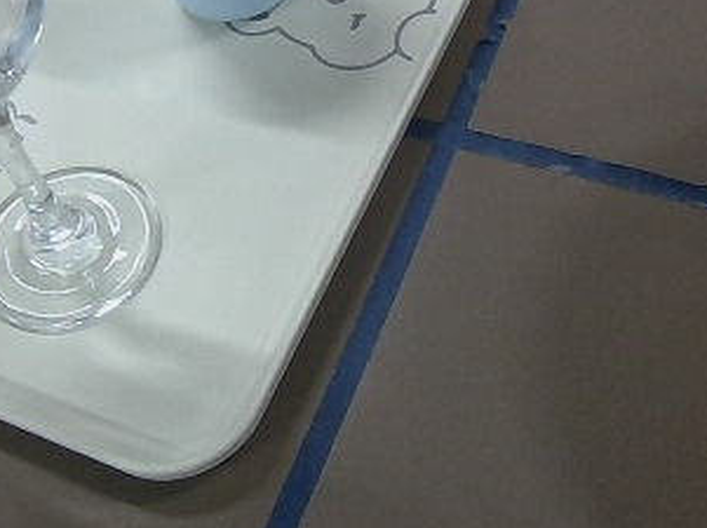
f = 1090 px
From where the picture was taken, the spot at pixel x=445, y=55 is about 441 millimetres away.
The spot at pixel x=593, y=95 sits 420 millimetres from the camera.
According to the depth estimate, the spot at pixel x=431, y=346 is 374 millimetres from the camera.
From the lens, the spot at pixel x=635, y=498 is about 339 millimetres away.
